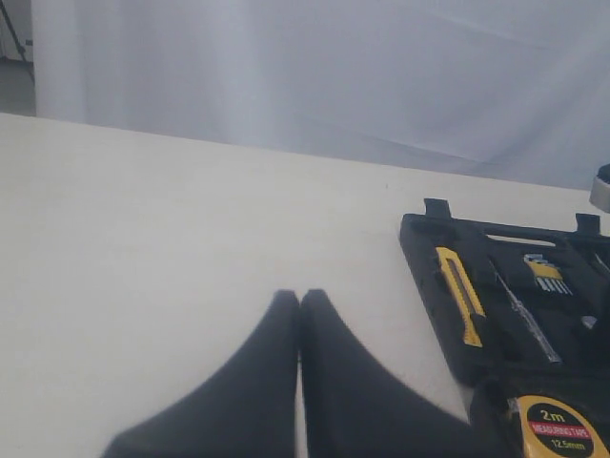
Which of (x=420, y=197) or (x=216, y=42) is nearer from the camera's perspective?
(x=420, y=197)

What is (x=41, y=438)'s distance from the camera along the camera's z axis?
270 millimetres

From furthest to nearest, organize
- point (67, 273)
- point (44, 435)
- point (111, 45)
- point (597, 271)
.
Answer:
point (111, 45), point (597, 271), point (67, 273), point (44, 435)

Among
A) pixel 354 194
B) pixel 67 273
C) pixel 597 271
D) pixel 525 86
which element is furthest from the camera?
pixel 525 86

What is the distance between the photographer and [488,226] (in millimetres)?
518

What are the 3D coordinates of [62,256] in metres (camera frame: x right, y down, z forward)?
(-0.206, 0.041, 0.406)

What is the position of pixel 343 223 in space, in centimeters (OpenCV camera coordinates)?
(4.6, 1.8, 53.0)

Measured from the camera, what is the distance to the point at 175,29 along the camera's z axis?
2.848 ft

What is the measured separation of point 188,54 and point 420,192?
526 millimetres

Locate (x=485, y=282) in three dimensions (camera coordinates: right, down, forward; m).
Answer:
(0.163, 0.067, 0.422)

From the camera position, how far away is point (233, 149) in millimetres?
662

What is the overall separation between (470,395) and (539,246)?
237 mm

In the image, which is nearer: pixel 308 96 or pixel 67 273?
pixel 67 273

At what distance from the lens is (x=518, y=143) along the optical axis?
1110 mm

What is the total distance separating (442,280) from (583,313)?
0.12m

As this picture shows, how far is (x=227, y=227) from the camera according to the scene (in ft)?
1.59

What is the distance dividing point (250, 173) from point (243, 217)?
4.36 inches

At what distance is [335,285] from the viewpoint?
43.1 centimetres

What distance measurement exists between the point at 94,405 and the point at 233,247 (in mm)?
194

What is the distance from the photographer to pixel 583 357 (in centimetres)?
36.4

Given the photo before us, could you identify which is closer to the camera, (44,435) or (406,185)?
(44,435)

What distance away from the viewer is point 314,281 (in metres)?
0.43

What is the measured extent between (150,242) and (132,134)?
26.6 centimetres
